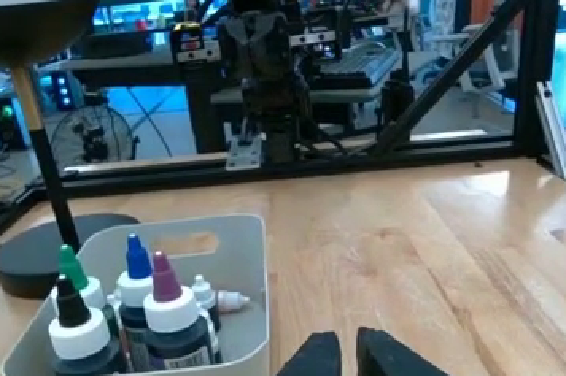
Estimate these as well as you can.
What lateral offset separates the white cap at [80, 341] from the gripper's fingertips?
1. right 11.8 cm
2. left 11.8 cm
2
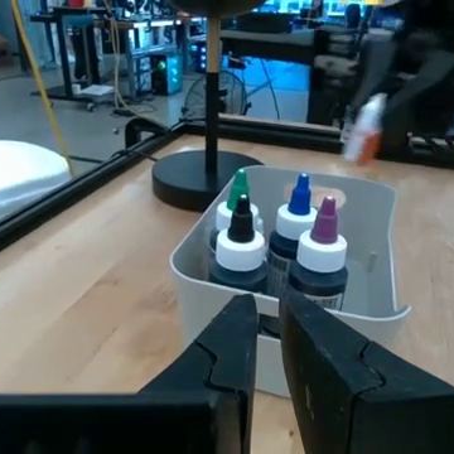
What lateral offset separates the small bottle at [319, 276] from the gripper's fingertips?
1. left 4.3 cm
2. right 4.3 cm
2
